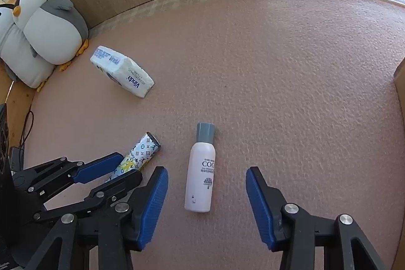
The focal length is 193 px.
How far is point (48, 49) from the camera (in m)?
0.275
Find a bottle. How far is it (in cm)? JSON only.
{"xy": [200, 171], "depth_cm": 14.1}
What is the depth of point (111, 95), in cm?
23.6
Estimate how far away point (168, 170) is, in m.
0.171
